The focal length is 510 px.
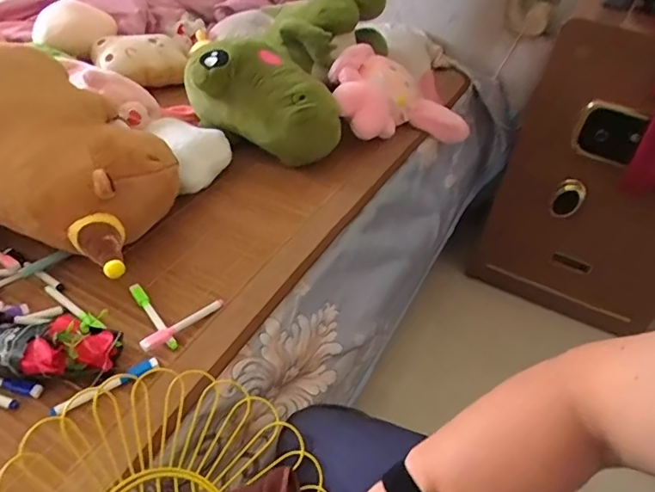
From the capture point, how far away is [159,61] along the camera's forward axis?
1.040 m

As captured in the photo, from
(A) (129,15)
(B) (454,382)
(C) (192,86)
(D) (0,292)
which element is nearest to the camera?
(D) (0,292)

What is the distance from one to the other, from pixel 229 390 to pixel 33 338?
0.700 ft

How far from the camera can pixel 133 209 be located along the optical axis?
645 millimetres

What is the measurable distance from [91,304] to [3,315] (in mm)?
95

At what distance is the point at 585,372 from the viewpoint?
31.0 cm

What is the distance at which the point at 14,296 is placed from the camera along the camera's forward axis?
2.066 ft

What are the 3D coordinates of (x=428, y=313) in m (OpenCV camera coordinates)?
(0.266, 0.177, 1.332)

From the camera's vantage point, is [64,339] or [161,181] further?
[161,181]

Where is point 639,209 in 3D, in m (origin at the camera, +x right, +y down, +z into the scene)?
(0.748, -0.087, 1.212)

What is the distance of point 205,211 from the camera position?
770 mm

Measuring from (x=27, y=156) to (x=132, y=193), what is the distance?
0.416 ft

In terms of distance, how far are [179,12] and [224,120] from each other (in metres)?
0.539

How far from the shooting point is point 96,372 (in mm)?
534

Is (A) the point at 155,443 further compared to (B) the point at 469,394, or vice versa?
(B) the point at 469,394

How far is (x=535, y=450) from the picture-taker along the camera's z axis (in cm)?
31.9

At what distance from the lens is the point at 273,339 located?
0.651 meters

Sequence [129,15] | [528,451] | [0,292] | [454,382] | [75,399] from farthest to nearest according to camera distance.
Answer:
1. [454,382]
2. [129,15]
3. [0,292]
4. [75,399]
5. [528,451]

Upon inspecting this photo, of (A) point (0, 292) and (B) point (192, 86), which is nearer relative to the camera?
(A) point (0, 292)

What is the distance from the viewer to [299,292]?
2.254ft

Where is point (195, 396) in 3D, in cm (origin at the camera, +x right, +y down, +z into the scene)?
(-13.9, 15.9, 53.5)

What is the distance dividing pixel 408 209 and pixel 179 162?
0.402m

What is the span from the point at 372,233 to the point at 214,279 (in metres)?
0.294
